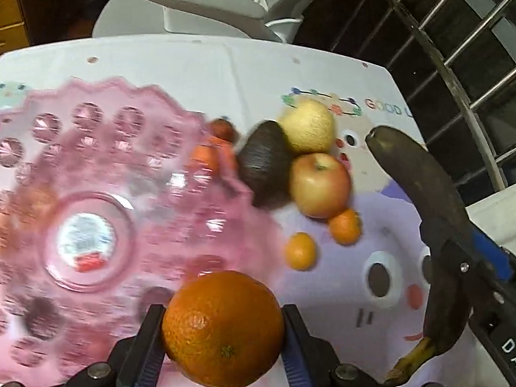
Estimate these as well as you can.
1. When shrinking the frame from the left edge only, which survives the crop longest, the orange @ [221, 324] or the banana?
The banana
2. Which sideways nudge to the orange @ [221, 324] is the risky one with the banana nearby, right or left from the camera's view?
Right
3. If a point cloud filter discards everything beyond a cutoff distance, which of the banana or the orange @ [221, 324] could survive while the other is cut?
The orange
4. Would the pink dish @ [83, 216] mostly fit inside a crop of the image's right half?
No
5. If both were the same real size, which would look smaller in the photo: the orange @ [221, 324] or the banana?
The banana
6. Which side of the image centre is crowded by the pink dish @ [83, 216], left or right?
Left
